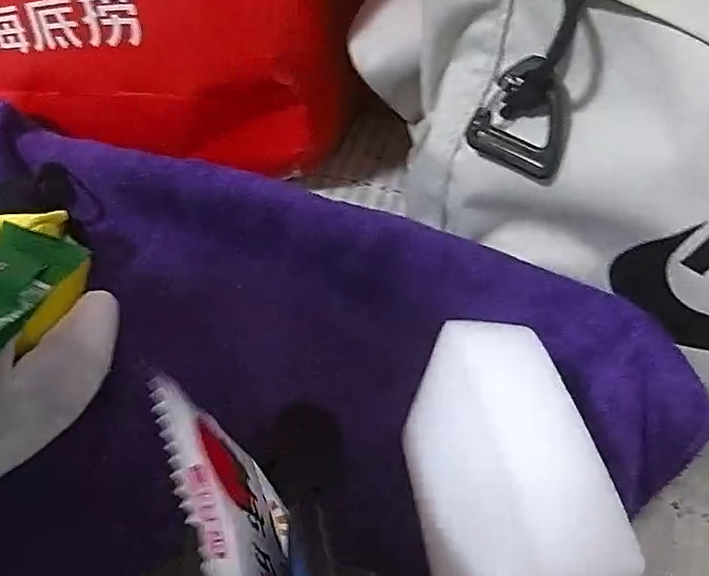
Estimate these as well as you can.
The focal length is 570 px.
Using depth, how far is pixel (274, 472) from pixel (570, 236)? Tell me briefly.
That's roughly 12.5 centimeters.
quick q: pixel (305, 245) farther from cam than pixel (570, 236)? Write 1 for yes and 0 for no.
1
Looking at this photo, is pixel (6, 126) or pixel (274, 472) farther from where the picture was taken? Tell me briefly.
It's pixel (6, 126).
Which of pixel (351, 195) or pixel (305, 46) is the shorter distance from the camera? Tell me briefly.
Looks like pixel (305, 46).
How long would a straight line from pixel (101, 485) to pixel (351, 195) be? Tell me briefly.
They're about 17.4 centimeters apart.
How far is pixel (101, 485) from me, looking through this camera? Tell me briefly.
About 16.4 centimeters from the camera.
